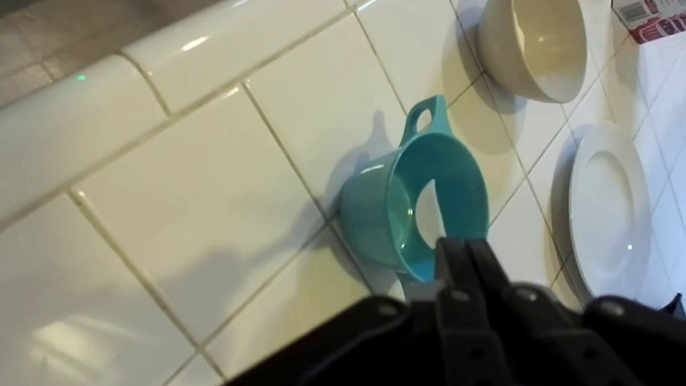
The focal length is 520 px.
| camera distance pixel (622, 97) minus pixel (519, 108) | 165 mm |
